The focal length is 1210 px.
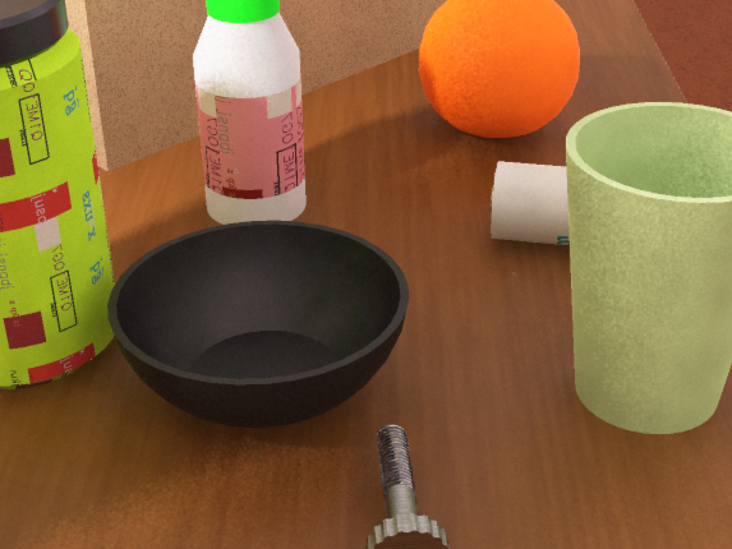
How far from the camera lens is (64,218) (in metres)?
0.406

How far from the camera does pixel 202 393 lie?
0.377 metres

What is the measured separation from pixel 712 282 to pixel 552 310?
110 millimetres

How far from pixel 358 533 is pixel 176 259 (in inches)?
5.23

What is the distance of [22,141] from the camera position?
0.383m

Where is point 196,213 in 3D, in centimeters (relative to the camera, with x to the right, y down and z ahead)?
(-7.6, -2.7, 54.2)

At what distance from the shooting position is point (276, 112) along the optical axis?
50.5 centimetres

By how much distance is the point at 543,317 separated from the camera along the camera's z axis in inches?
18.46

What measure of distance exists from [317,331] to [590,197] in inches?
5.05

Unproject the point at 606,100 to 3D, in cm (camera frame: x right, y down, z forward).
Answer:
(12.8, -9.3, 64.3)

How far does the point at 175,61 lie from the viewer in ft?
1.912

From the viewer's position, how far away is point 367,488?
1.270 ft

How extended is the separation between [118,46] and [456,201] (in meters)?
0.171

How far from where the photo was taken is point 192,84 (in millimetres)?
595
